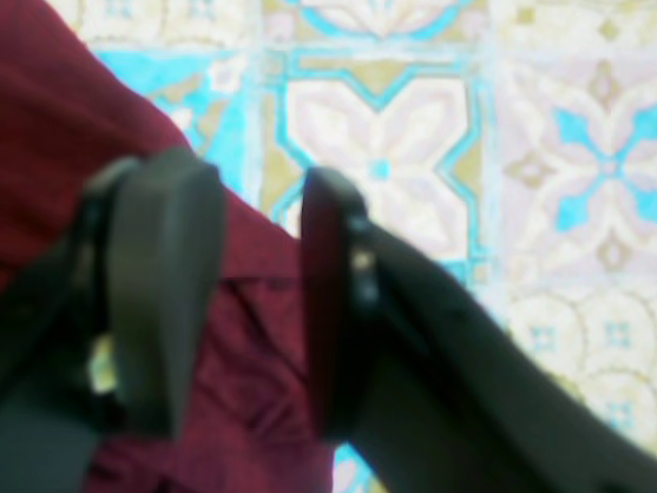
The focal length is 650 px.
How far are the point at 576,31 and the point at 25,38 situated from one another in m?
0.200

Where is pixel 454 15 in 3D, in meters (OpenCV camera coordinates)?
(0.045, -0.084, 0.246)

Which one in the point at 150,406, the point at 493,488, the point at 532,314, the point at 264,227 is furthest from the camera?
the point at 532,314

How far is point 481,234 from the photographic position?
0.789ft

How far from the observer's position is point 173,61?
0.709 feet

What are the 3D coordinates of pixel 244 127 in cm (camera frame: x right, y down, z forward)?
(-2.9, -4.1, 22.1)

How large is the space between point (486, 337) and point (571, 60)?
209 mm

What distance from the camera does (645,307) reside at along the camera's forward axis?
0.255 metres

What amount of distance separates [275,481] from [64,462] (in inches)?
5.46

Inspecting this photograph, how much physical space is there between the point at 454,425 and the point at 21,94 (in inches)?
7.12

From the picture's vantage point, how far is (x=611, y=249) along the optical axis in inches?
10.00

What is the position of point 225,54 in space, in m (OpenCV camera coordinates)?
(-0.036, -0.066, 0.221)

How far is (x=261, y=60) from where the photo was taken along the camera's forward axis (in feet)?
0.737

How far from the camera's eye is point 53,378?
0.076m

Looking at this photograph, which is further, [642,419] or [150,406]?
[642,419]

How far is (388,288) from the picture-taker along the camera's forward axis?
0.283 ft

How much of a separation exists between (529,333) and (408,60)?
10.6 centimetres

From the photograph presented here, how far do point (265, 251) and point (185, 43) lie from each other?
7.7 cm

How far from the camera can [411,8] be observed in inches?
9.53

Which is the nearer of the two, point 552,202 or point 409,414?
point 409,414

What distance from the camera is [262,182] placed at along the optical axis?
22.0 cm

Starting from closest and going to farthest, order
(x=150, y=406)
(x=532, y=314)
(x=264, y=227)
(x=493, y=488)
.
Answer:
(x=493, y=488), (x=150, y=406), (x=264, y=227), (x=532, y=314)

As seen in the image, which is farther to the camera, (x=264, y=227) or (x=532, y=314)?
(x=532, y=314)
